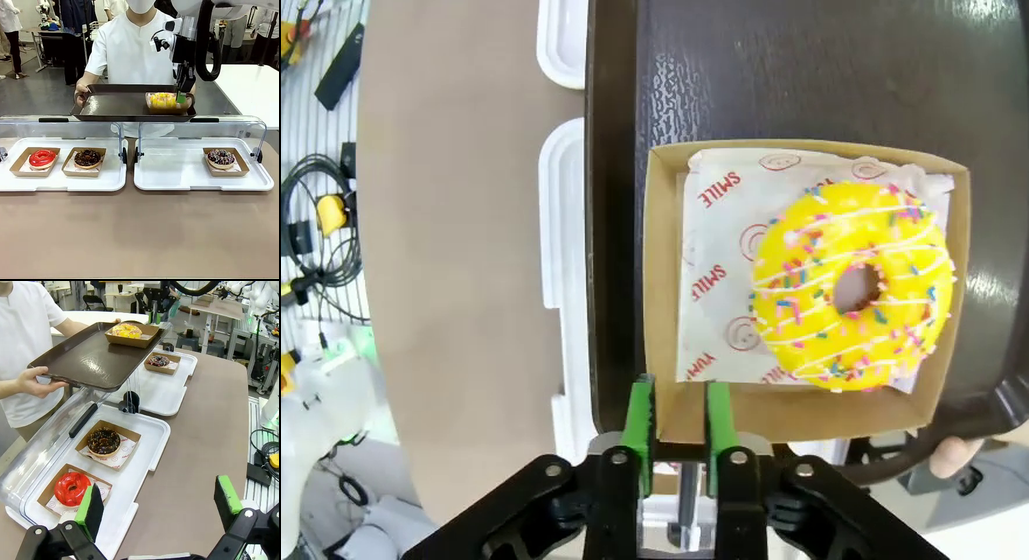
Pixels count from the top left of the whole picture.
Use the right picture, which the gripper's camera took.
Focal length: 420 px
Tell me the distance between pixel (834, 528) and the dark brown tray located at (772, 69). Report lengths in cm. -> Just about 22.2 centimetres.
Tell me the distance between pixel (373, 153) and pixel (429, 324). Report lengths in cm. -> Just about 21.7 centimetres.
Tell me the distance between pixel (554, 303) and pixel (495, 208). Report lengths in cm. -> Just about 11.7 centimetres.
